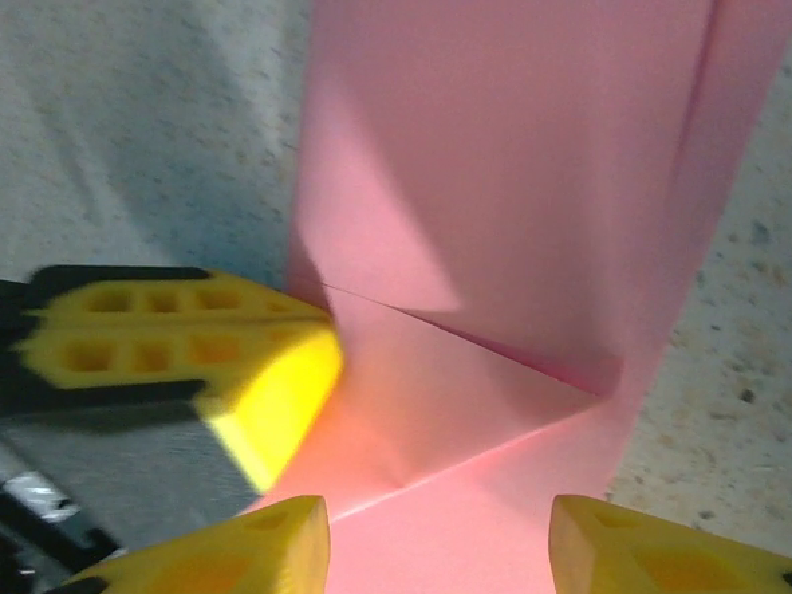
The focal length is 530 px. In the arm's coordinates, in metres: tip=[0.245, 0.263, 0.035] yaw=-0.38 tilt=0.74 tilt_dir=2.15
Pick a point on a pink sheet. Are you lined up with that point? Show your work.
Pink sheet: pixel (516, 170)
Spot straight below the gripper: (507, 481)
Offset right in the picture ~ 0.004 m
Offset up in the picture ~ 0.064 m
Picture right, in the arm's axes = (cos(yaw), sin(yaw)) = (cos(-0.38), sin(-0.38)) = (0.929, -0.371)
Picture up, in the arm's axes = (-sin(yaw), cos(yaw)) = (0.371, 0.929)
Move = offset right * picture right + offset up * picture up = 0.004 * (0.929, -0.371) + 0.064 * (0.371, 0.929) = (0.027, 0.058) m
Goal = tip + move = (0.245, 0.263) + (0.027, 0.058) = (0.272, 0.321) m
Distance to move = sqrt(0.027**2 + 0.058**2) = 0.064 m
Lined up (within 0.02 m)? 0.064 >= 0.02, so no
